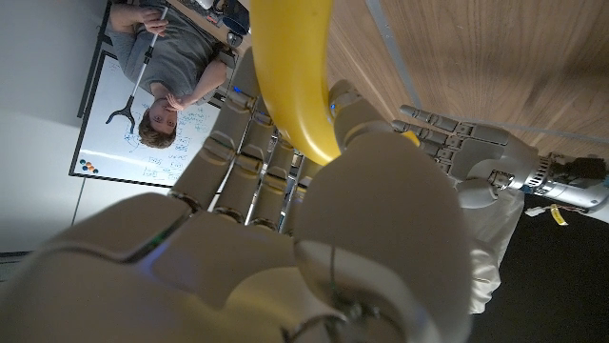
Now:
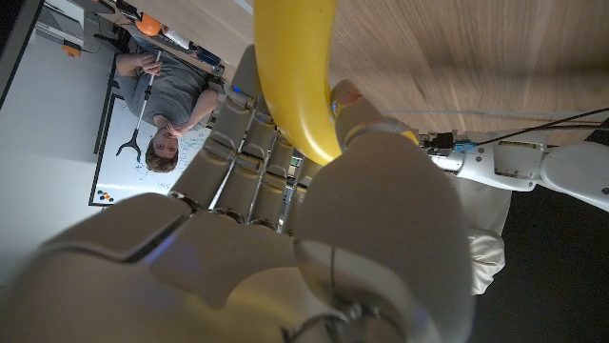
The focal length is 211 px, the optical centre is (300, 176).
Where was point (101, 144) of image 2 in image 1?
[86, 107]
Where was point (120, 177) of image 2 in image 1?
[107, 147]
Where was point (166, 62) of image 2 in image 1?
[172, 22]
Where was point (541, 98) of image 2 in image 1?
out of view
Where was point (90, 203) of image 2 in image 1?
[71, 173]
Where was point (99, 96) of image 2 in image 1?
[87, 51]
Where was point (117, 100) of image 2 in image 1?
[108, 58]
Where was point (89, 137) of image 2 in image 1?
[74, 98]
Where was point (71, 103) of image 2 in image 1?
[52, 55]
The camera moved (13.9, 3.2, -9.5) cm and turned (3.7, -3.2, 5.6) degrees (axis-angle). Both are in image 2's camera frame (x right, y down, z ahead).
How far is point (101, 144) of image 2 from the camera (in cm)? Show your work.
Same point in image 1: (86, 107)
Lens distortion: small
Corrected for the turn = (86, 107) rotated by (-3.7, 3.2, -5.6) degrees = (107, 144)
Parallax in x = 107 − 101 = 6 px, too small to triangulate
Estimated depth ≈ 153.0 cm
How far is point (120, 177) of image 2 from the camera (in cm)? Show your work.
Same point in image 1: (107, 147)
Lens distortion: small
Corrected for the turn = (107, 147) rotated by (-3.7, 3.2, -5.6) degrees = (127, 179)
Parallax in x = 127 − 120 = 7 px, too small to triangulate
Estimated depth ≈ 165.5 cm
